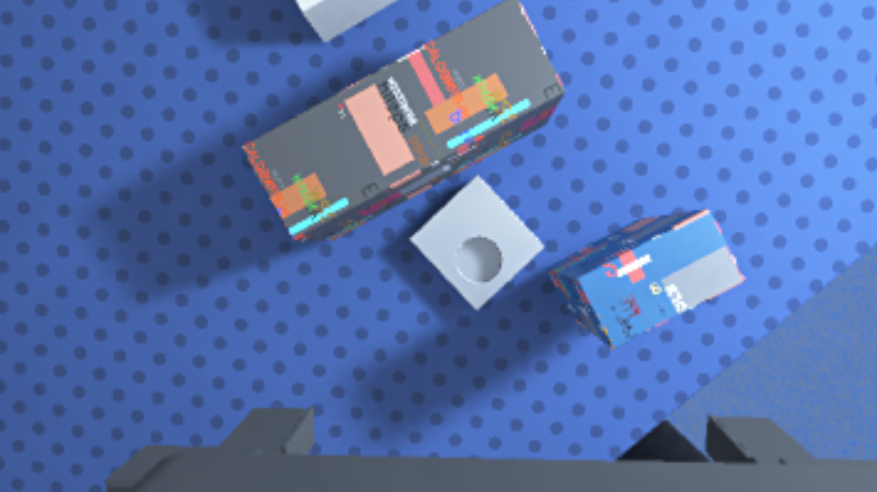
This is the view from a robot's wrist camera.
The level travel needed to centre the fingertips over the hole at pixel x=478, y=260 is 3.7 cm.
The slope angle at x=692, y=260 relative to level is 0°.
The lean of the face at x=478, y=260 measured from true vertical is 90°.
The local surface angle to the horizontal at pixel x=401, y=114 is 0°.
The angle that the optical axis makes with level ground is 87°.
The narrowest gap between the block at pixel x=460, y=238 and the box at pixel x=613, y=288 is 1.4 cm.
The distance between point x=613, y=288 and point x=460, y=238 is 14.8 cm.
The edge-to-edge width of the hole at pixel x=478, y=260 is 3.3 cm.
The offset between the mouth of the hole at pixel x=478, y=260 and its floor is 1.9 cm.
